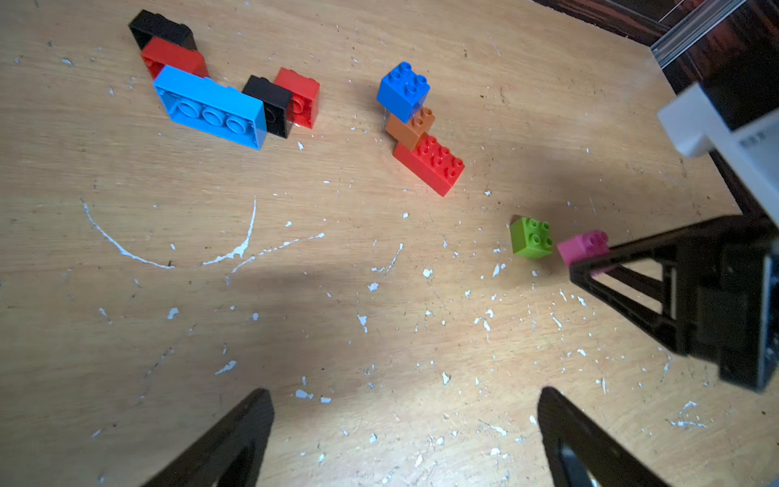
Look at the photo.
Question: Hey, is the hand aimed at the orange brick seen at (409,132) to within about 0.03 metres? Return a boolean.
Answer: false

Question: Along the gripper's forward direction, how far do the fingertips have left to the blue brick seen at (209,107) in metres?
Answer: 0.156

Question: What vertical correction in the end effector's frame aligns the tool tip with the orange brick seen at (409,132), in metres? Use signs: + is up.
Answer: 0.063

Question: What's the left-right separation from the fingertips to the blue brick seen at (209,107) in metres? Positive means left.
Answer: 0.137

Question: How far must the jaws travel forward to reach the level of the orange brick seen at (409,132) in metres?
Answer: 0.192

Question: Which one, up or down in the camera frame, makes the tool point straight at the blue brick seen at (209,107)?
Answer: up

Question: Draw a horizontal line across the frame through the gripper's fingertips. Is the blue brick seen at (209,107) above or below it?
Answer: above

